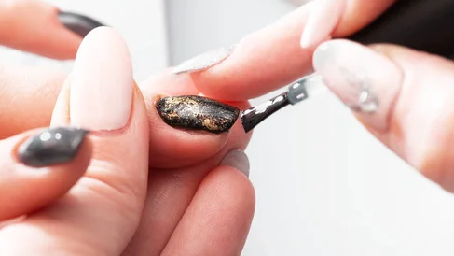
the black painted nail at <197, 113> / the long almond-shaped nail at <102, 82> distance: 0.024 m
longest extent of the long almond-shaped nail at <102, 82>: 0.021 m
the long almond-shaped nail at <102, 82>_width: 0.012 m
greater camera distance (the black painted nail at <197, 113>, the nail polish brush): The black painted nail
